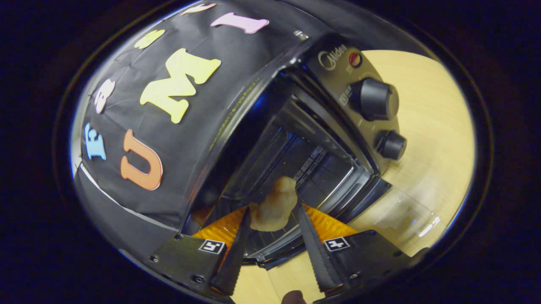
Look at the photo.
Q: camera to the spot at 365,177 distance pls
(in centimetres) Format: JSON
A: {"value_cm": 15.1}
Q: Which has more distance from the camera: the spot at 374,187 or the spot at 167,158? Format: JSON
A: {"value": "spot at 167,158"}
Q: How far does the camera sit from the spot at 198,165 in centimetres? Format: JSON
A: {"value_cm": 56.5}
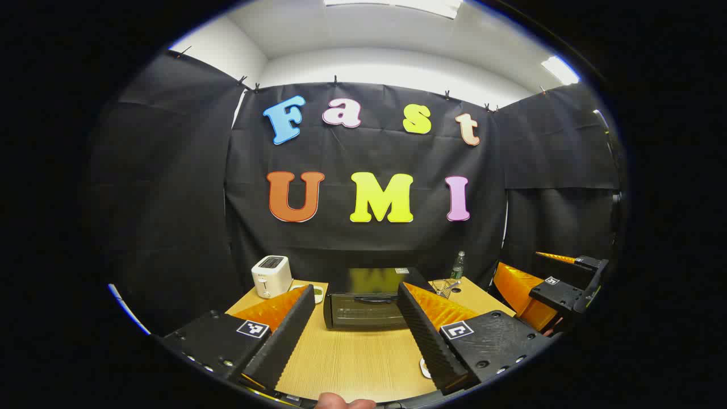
Q: camera to the spot at 339,284 distance pls
(in centimetres) Format: JSON
A: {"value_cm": 47.2}
Q: Which has more distance from the camera: the spot at 354,315 or the spot at 504,140? Format: JSON
A: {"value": "spot at 504,140"}
Q: How far does the camera sit from the spot at 280,190 in centimetres? Format: JSON
A: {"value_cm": 86.0}
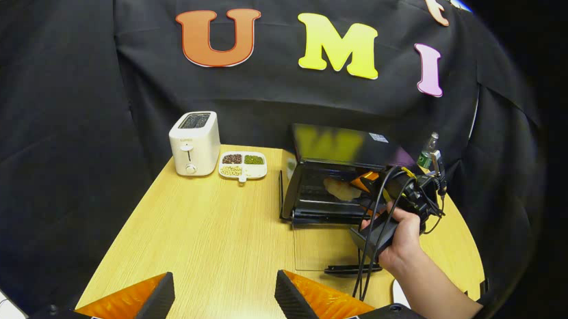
Q: camera to the spot at 222,165 distance pls
(in centimetres) Format: JSON
A: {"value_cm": 64.7}
Q: Which has more distance from the camera: the wooden bench at 217,241 or the white toaster at 194,143? Format: JSON
A: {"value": "white toaster"}
Q: How far does the camera sit from the spot at 150,34 in centimetres? Format: JSON
A: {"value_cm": 55.1}
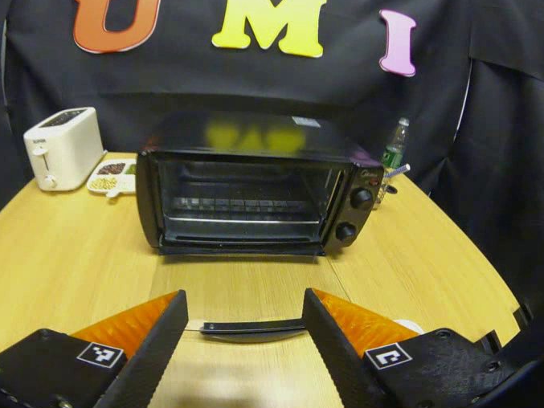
Q: camera to the table at 46,270 distance pls
(in centimetres) Format: JSON
A: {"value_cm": 25.8}
Q: Which has more distance from the camera: the spot at 316,332 or the spot at 288,65? Format: JSON
A: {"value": "spot at 288,65"}
Q: How far does the camera sit from the spot at 231,284 in centimetres? Format: JSON
A: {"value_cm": 33.2}
